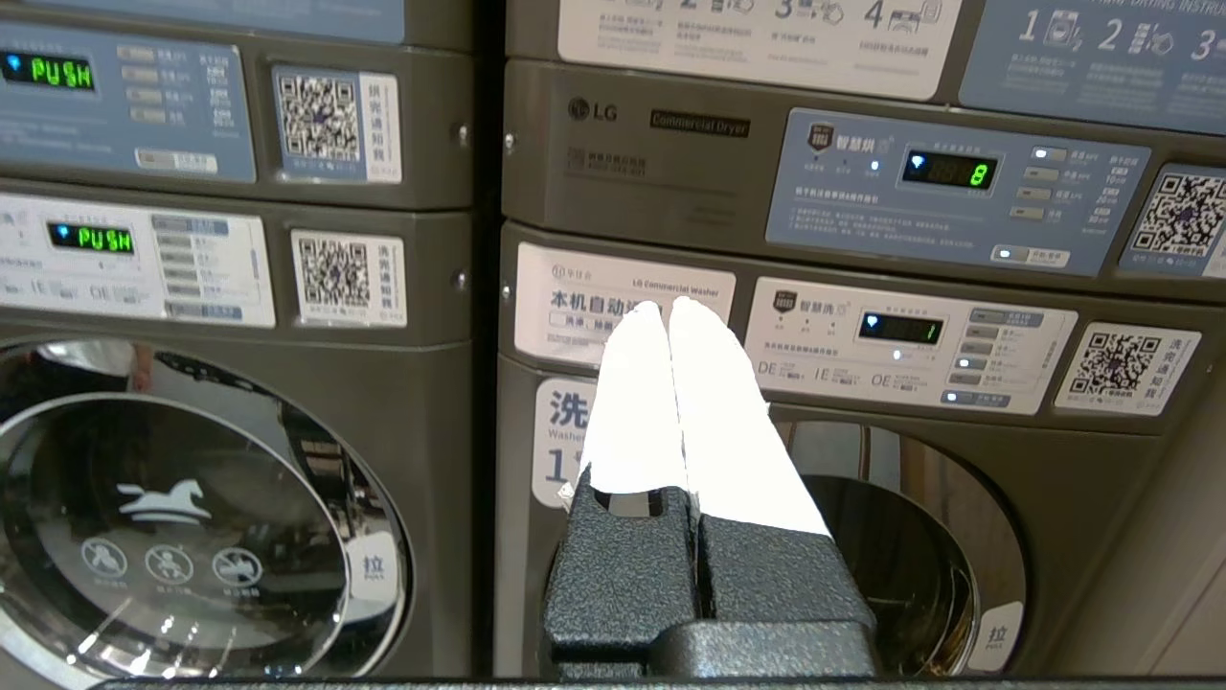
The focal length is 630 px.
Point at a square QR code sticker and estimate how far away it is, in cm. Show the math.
Position in the image: (347, 264)
Opposite edges: (296, 277), (406, 279)
Size in the image = √((406 - 296)² + (279 - 277)²) = 110 px
True size ≈ 9.8 cm
Depth = focal length · true size / size in the image = 630 · 9.8 / 110 = 56.1 cm
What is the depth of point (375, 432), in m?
0.642
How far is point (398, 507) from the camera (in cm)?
68.4
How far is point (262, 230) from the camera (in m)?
0.545
